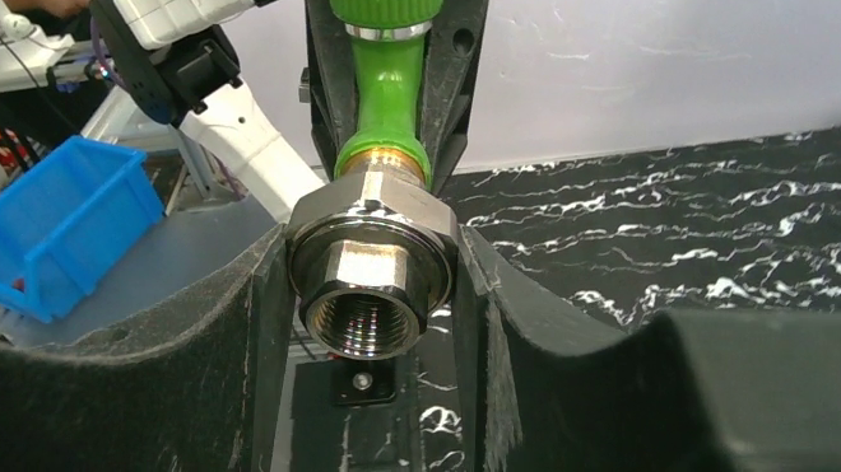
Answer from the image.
Looking at the picture, what's the actual width of the silver hex fitting (centimeters)? A rough figure will do. Write numbers in words.
Four centimetres.
